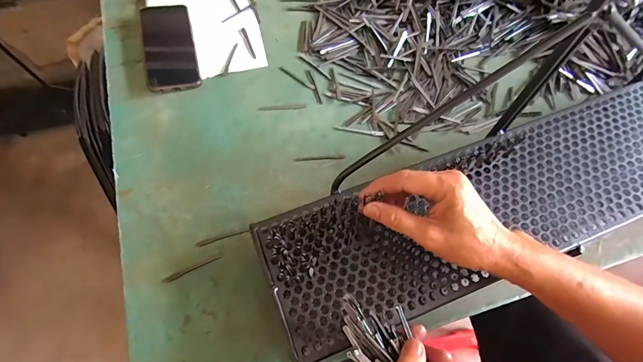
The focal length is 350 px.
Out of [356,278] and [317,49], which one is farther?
[317,49]

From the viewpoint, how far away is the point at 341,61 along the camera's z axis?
0.546 metres

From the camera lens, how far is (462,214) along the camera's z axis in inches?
11.02

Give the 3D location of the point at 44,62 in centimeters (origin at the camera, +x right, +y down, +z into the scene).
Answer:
(-92.2, -39.5, 116.8)

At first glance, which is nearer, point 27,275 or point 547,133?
point 547,133

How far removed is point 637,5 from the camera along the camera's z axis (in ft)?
1.829

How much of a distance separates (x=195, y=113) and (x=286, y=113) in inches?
5.20

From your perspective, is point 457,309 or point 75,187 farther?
point 75,187

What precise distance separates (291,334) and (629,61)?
0.615m

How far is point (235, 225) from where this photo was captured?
0.438 metres

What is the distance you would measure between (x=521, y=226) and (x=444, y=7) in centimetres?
39.3

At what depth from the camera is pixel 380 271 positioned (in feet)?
1.131

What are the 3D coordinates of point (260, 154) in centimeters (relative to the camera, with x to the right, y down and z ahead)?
(-8.4, -3.7, 48.1)

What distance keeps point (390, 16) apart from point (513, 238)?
1.397ft

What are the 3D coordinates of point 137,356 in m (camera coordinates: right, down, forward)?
(-0.197, 0.188, 0.376)

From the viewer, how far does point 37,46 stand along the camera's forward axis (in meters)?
1.119

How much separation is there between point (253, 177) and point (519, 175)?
0.321m

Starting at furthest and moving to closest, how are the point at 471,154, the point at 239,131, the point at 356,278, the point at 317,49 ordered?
the point at 317,49 → the point at 239,131 → the point at 471,154 → the point at 356,278

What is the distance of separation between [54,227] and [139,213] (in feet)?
2.798

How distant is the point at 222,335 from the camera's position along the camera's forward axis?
0.384m

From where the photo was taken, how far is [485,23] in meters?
0.566

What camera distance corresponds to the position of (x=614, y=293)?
10.73 inches

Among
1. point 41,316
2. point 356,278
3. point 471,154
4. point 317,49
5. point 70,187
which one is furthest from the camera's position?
point 70,187
